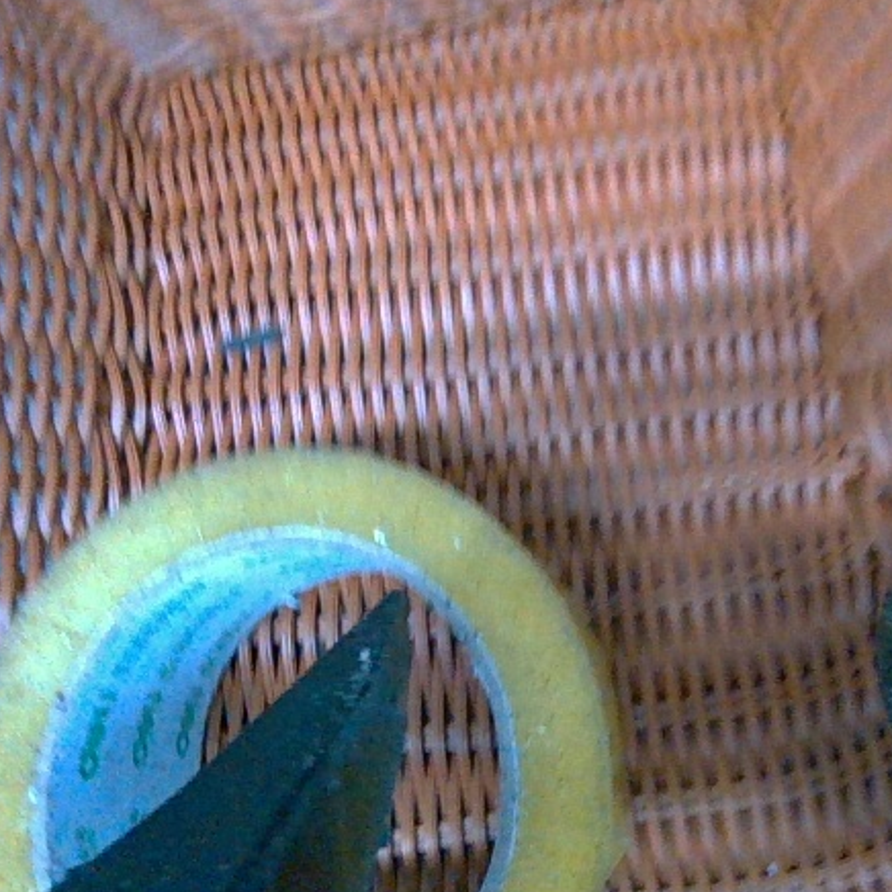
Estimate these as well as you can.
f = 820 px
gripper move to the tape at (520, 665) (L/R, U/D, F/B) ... Left: 1.4cm, then down: 2.3cm, then forward: 1.3cm
